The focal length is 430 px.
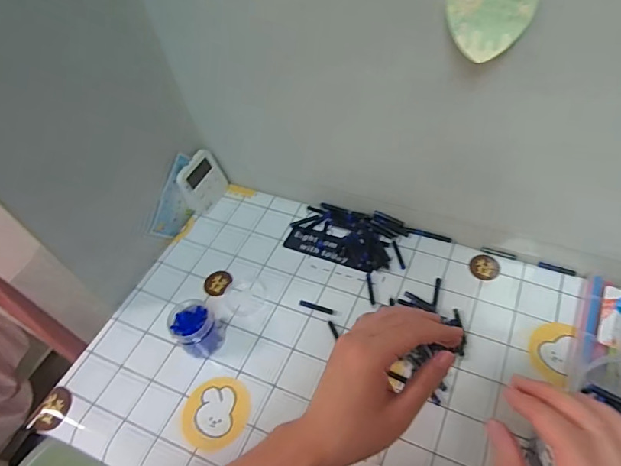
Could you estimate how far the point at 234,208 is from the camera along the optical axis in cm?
70.4

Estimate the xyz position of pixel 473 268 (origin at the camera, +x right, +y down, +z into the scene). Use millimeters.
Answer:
(222, 48, 574)

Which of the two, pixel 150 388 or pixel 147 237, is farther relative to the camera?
pixel 147 237

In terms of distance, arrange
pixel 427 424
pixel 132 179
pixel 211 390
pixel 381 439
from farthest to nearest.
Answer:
pixel 132 179 > pixel 211 390 > pixel 427 424 > pixel 381 439

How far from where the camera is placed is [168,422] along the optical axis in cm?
50.6

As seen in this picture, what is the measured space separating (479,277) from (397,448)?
0.795 feet

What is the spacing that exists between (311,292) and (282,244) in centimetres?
9.7

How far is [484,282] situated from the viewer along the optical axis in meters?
0.559

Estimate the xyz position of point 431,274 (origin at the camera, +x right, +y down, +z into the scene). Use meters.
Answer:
(0.165, 0.056, 0.576)

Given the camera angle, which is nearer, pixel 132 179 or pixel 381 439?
pixel 381 439

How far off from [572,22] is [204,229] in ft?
1.751

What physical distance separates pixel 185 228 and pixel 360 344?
429mm

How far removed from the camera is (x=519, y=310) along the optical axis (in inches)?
20.81

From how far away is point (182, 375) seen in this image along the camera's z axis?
1.759 feet

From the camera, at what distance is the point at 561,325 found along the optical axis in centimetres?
50.7

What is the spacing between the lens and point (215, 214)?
0.701 meters

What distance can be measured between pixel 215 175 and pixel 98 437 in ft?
1.267

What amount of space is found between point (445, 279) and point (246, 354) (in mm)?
276

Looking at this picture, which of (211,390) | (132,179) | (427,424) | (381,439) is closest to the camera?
(381,439)

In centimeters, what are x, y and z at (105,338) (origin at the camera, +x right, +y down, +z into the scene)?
(-26.0, 13.5, 57.9)

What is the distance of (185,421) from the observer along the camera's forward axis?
19.80 inches

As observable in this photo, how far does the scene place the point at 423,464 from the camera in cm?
44.3

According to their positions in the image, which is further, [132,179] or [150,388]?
[132,179]
